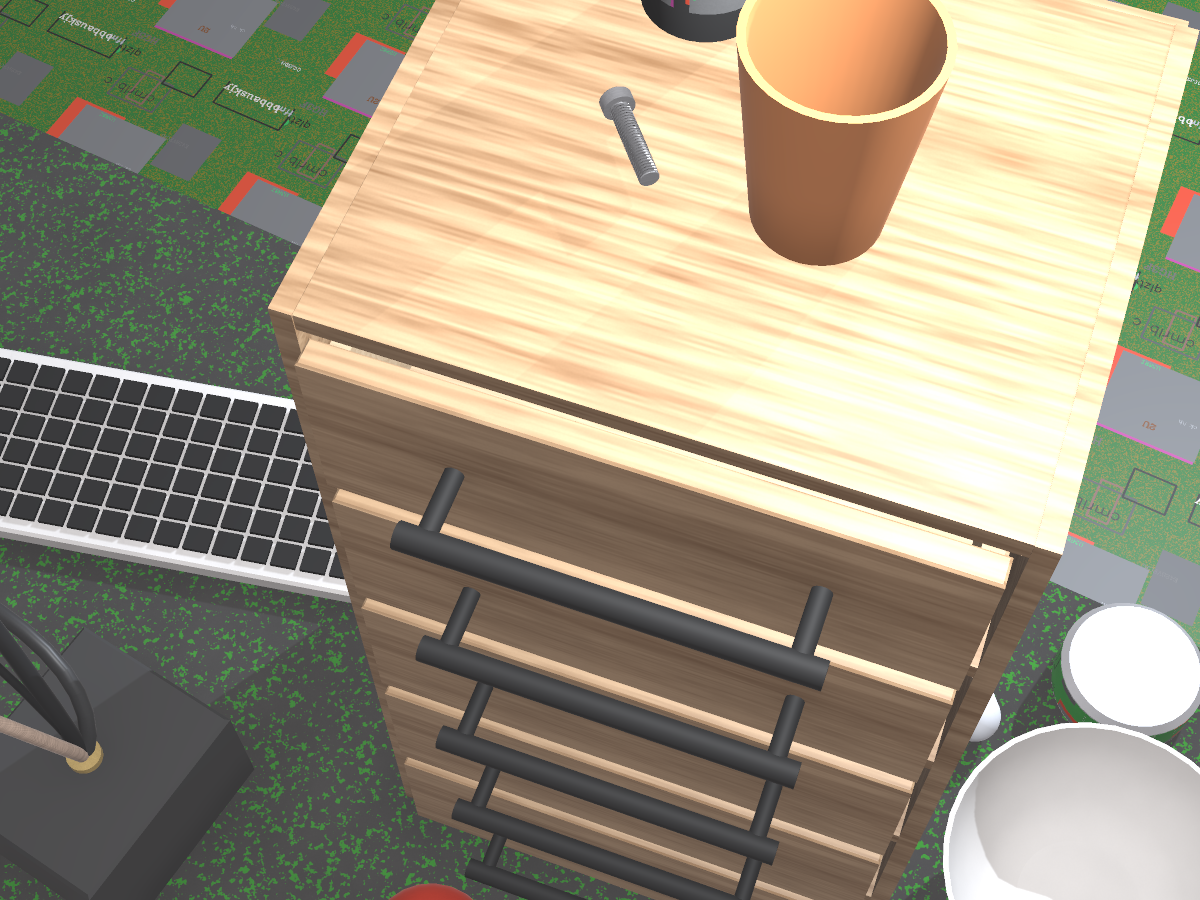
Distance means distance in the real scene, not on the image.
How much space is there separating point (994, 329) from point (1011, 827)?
1.669 feet

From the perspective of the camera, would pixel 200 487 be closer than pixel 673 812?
No

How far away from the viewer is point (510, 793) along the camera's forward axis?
963mm

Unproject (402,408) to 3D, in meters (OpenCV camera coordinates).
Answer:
(-0.068, -0.014, 0.623)

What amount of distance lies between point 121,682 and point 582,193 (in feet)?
1.641

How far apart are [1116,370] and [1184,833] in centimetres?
114.5

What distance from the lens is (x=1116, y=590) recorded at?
6.416ft

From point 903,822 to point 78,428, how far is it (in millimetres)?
611

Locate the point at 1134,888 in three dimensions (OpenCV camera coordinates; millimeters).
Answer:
(306, 251, 1033)

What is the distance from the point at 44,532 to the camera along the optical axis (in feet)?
3.723

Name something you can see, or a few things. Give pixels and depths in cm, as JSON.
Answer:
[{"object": "can", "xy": [1128, 671], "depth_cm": 106.5}, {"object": "keyboard", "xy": [162, 475], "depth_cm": 115.2}]

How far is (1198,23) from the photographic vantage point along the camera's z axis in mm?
2361

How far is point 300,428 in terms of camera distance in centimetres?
116.9

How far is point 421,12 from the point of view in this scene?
237.0cm

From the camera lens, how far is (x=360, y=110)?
2288mm

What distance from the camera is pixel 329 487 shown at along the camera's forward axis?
729 millimetres

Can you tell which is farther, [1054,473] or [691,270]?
[691,270]
